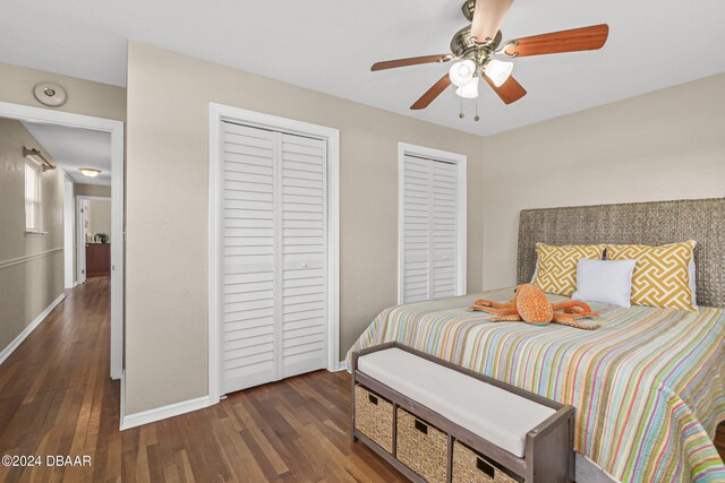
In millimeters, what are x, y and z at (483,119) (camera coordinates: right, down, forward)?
(1250, -1268, 3592)

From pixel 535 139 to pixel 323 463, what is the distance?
11.7 feet

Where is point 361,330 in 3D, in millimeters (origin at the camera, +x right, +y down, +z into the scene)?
(-5, 821, 3180)

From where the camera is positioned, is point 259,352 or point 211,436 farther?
point 259,352

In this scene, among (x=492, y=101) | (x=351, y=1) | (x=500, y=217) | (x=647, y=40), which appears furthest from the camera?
(x=500, y=217)

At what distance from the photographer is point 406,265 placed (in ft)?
11.6

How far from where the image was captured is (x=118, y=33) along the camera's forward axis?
207cm

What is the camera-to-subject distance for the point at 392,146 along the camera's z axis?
337 cm

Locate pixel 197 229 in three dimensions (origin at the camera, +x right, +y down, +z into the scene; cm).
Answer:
(-112, -8, 236)

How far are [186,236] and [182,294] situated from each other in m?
0.38

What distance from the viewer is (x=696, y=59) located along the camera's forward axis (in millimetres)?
2369

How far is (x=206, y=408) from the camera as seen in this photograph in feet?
7.73

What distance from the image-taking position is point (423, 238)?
3.65m

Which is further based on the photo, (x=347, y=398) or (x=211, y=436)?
(x=347, y=398)

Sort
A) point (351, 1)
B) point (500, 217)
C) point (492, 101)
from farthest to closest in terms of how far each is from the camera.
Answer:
point (500, 217) > point (492, 101) > point (351, 1)

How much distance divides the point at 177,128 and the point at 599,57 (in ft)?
9.40

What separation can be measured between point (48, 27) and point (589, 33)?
2848 millimetres

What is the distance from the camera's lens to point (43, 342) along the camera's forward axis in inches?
144

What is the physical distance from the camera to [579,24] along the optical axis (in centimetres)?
197

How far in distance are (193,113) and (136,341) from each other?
1.52 metres

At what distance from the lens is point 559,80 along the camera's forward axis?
8.82ft

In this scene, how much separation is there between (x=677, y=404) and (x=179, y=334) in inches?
101

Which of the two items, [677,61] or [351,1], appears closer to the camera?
[351,1]
